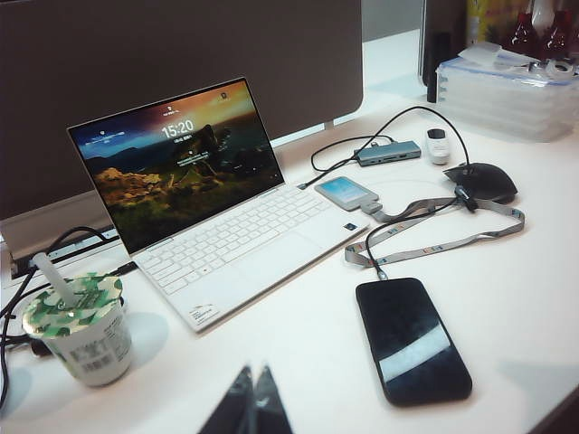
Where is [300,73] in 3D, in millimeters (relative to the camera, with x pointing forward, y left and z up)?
(876, -7, 308)

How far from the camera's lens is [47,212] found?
0.682 metres

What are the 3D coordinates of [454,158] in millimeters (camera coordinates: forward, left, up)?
(783, -299, 113)

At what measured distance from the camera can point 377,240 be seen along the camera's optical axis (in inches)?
23.20

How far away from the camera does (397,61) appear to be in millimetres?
1487

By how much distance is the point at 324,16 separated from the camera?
849 mm

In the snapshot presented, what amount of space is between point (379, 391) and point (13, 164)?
2.129 ft

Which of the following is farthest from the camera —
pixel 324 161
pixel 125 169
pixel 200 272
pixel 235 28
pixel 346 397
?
pixel 324 161

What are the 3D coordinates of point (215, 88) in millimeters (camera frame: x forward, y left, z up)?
(686, 136, 217)

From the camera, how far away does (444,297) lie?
0.483 m

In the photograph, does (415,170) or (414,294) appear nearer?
(414,294)

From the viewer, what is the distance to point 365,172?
30.61 inches

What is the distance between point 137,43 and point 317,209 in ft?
1.328

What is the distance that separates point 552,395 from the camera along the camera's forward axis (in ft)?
1.198

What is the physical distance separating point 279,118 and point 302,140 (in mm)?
82

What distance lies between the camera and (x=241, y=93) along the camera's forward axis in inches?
27.96

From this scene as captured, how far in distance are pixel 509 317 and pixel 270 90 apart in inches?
24.46

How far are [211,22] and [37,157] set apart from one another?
37.3 cm

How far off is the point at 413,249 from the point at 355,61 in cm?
54.8

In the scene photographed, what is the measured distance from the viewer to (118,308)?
1.341 feet

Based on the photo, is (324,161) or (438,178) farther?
(324,161)

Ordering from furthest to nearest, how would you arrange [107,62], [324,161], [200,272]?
1. [324,161]
2. [107,62]
3. [200,272]

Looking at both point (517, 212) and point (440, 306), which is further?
point (517, 212)
